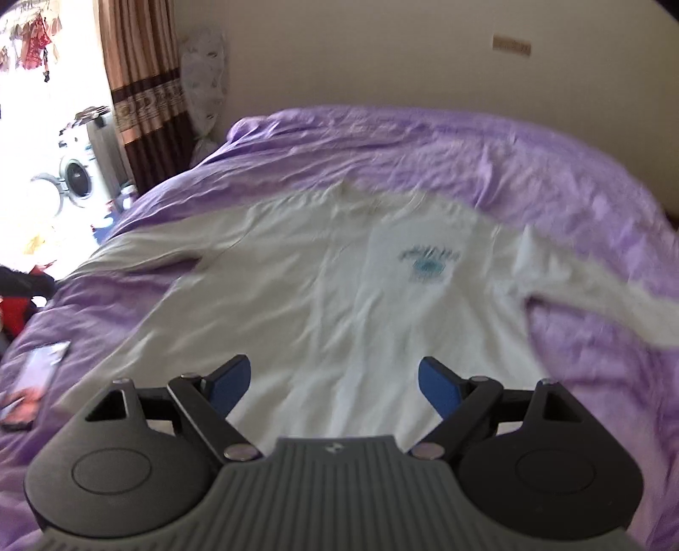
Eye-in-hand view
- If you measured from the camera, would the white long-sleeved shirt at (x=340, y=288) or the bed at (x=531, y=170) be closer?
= white long-sleeved shirt
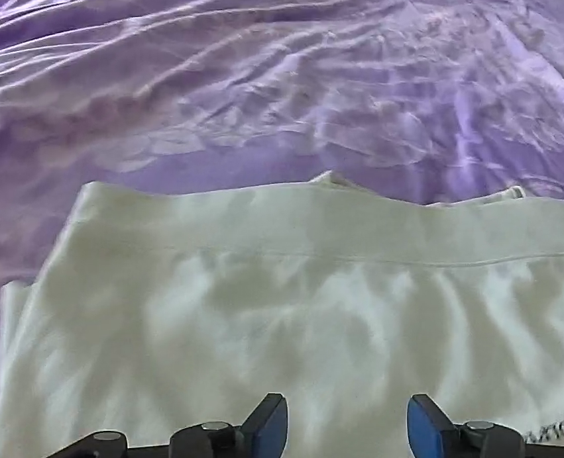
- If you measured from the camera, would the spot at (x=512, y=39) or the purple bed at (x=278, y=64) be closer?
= purple bed at (x=278, y=64)
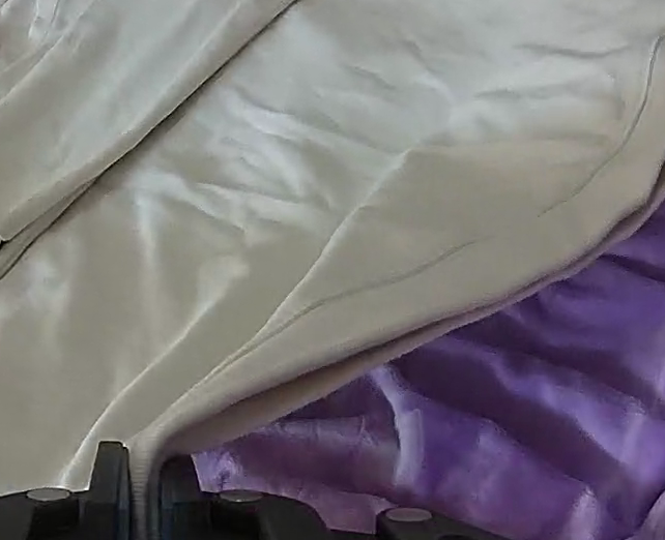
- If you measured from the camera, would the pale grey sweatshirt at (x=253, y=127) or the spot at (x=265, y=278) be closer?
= spot at (x=265, y=278)
